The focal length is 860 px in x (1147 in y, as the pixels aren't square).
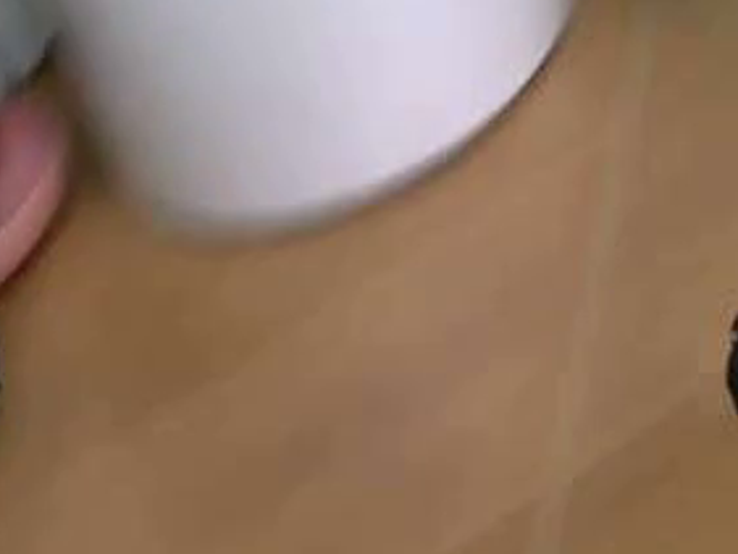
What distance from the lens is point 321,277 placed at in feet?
1.654

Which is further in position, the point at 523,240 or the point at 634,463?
the point at 523,240

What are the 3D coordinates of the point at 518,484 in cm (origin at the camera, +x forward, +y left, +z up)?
(38.0, -6.3, -6.8)

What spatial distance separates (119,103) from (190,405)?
0.555ft

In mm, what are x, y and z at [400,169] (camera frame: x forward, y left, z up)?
(523, -16, 48)

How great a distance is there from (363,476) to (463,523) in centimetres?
5.4

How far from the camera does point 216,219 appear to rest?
54.3 cm

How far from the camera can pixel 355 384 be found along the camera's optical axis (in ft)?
1.456

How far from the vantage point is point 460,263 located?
0.479 meters

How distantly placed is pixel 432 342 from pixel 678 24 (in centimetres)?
24.3

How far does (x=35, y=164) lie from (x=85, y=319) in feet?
0.527

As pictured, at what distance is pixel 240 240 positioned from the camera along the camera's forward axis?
54.7 cm

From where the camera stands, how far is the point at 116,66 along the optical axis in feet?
1.711

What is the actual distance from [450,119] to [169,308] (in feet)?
0.629

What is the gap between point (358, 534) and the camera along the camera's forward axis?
385 millimetres

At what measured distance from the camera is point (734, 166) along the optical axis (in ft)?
1.541

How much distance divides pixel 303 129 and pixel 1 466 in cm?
23.1

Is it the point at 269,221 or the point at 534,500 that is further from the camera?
the point at 269,221

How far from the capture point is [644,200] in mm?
472

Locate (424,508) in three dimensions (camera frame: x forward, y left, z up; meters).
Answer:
(0.384, -0.023, -0.078)

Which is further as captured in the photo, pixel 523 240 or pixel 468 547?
pixel 523 240
